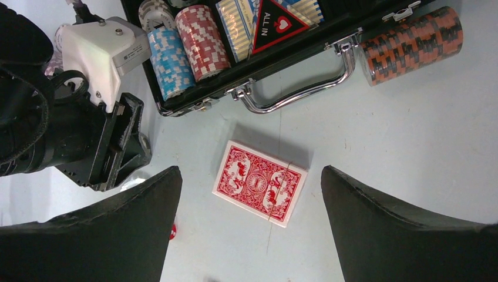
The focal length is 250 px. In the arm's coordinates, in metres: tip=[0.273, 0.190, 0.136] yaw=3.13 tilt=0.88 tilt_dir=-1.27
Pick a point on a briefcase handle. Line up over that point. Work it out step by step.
Briefcase handle: at (306, 90)
Spot straight below the gripper: (293, 151)
Gap right in the picture ≈ 0.014 m
Gap up in the picture ≈ 0.062 m
Picture right, in the arm's axes = (cos(yaw), sin(yaw)) = (cos(3.13), sin(3.13)) = (-1.000, 0.012)
Picture up, in the arm's axes = (-sin(yaw), cos(yaw)) = (-0.012, -1.000)
Move = gap right * picture right + gap up * picture up = 0.014 * (-1.000, 0.012) + 0.062 * (-0.012, -1.000) = (-0.015, -0.062) m
Target = tip + move = (0.273, 0.190) + (-0.015, -0.062) = (0.258, 0.128) m
Distance to move = sqrt((-0.015)^2 + (-0.062)^2) = 0.064 m
Lined up already (within 0.02 m)? 0.064 >= 0.02, so no
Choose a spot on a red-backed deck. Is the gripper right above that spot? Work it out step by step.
Red-backed deck: at (259, 183)
Spot straight below the gripper: (293, 151)
Gap right in the picture ≈ -0.033 m
Gap up in the picture ≈ -0.033 m
Picture right, in the arm's axes = (cos(yaw), sin(yaw)) = (cos(3.13), sin(3.13)) = (-1.000, 0.012)
Picture up, in the arm's axes = (-sin(yaw), cos(yaw)) = (-0.012, -1.000)
Move = gap right * picture right + gap up * picture up = -0.033 * (-1.000, 0.012) + (-0.033) * (-0.012, -1.000) = (0.033, 0.033) m
Target = tip + move = (0.273, 0.190) + (0.033, 0.033) = (0.306, 0.223) m
Distance to move = sqrt(0.033^2 + 0.033^2) = 0.047 m
Lined up (within 0.02 m)? 0.047 >= 0.02, so no
